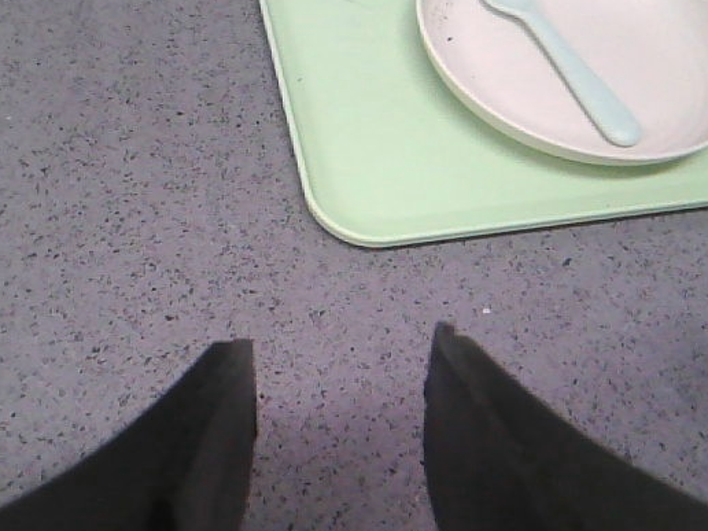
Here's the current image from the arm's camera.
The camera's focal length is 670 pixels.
Is the point at [233, 332] nearer to the camera than the pale blue spoon at [556, 48], or the other way round?
1. the pale blue spoon at [556, 48] 2. the point at [233, 332]
2. the point at [233, 332]
How far away from the viewer does the point at [378, 180] sit?
1. 347 millimetres 2. 654 millimetres
1. 347 millimetres
Hey, which is nearer the camera, the point at [394, 143] or the point at [218, 353]?
1. the point at [394, 143] 2. the point at [218, 353]
2. the point at [218, 353]
camera to the point at [319, 169] distance pls
1. 344 millimetres 2. 641 millimetres 3. 1193 millimetres
1. 344 millimetres
Give me the depth of the point at [394, 512].
1. 270 millimetres 2. 484 millimetres
1. 270 millimetres
